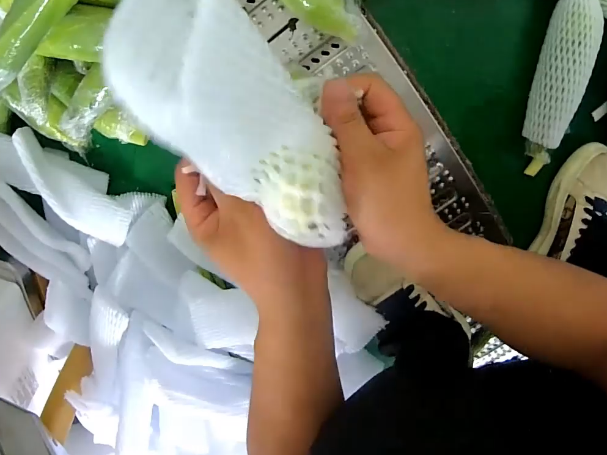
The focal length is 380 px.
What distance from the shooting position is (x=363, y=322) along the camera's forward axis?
18.65 inches

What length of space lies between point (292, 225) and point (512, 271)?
0.513 ft

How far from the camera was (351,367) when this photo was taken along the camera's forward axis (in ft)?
1.630

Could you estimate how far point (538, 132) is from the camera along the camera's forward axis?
0.381 metres

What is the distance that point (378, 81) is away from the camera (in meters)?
0.231

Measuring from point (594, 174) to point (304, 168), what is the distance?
0.431m

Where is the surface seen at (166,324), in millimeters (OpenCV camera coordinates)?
(-198, 141, 502)

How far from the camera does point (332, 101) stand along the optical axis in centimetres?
22.4

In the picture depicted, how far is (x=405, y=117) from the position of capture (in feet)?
0.768

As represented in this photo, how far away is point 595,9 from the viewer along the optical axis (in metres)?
0.284

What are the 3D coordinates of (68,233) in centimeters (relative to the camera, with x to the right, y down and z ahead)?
(-36.5, 2.1, 49.8)

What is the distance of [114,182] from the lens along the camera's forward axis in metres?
0.480

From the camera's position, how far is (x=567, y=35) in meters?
0.310

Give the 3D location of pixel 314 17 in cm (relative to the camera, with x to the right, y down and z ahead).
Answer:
(0.4, -20.6, 33.0)

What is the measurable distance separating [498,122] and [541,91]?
7.5 centimetres
